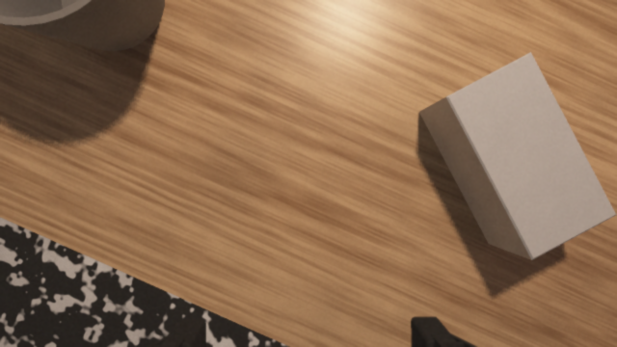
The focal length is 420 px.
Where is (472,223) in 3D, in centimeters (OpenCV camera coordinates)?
(9.4, 2.8, 23.9)

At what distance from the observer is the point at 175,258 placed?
23.7cm

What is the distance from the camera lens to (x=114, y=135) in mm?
237

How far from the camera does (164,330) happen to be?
0.237 m

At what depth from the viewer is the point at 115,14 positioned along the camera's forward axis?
185 millimetres

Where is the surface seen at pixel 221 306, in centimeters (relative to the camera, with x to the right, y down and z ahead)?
(-5.0, 7.6, 23.7)

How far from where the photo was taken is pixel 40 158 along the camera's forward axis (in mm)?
236

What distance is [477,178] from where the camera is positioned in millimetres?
206

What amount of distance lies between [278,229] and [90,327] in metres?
0.120

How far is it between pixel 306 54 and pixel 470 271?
0.511 feet

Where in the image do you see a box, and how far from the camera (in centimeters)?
(518, 161), 19.2 centimeters

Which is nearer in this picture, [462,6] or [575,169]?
[575,169]

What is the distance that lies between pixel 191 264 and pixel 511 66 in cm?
19.4

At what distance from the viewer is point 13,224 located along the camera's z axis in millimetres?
236

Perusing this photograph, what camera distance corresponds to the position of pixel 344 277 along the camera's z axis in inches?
9.37

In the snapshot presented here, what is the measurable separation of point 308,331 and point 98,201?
0.140 meters
